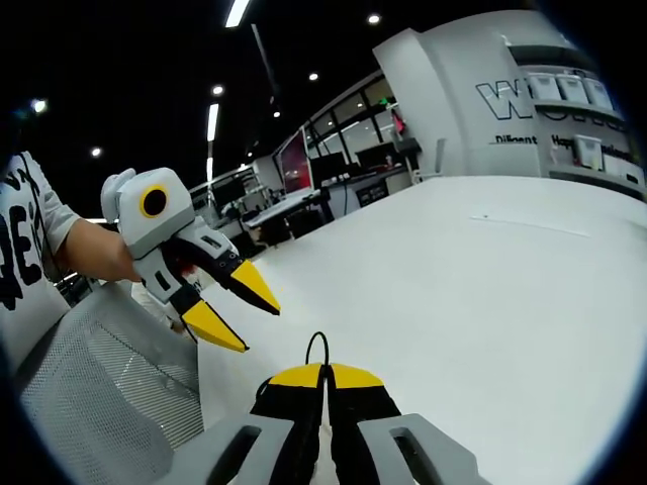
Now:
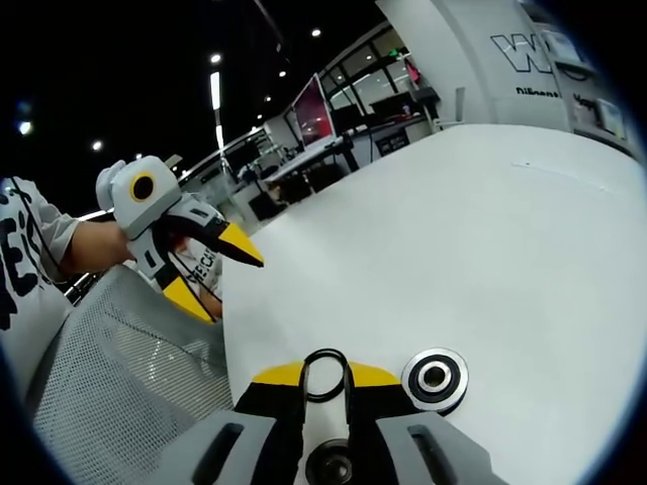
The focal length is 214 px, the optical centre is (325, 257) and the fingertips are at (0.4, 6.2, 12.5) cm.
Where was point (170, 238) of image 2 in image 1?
[176, 264]
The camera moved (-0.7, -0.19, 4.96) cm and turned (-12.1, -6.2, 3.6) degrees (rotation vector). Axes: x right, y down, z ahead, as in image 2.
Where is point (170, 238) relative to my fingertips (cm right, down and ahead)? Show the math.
In image 1: (176, 264)
Lens distortion: too large to triangulate
Depth by eye ≈ 20.7 cm
Right of the camera ≈ -18.6 cm
Down from the camera ≈ -2.2 cm
Offset = (right, down, depth) − fingertips = (-18.6, -2.2, 20.7) − (0.4, 6.2, 12.5) = (-19.0, -8.4, 8.2) cm
Between the fingers? no
